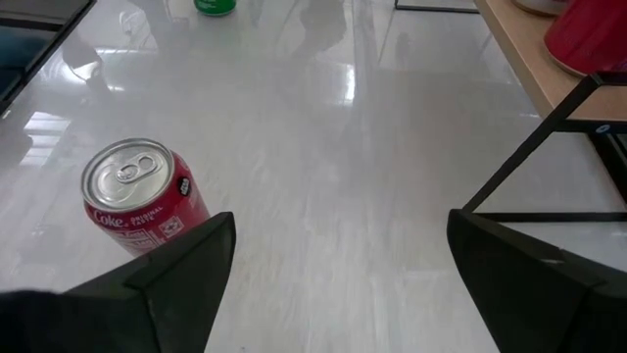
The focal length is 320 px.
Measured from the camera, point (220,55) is 459 millimetres away.
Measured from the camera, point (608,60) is 214 millimetres away.
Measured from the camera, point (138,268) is 67 millimetres away.
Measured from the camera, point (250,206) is 329 millimetres away.
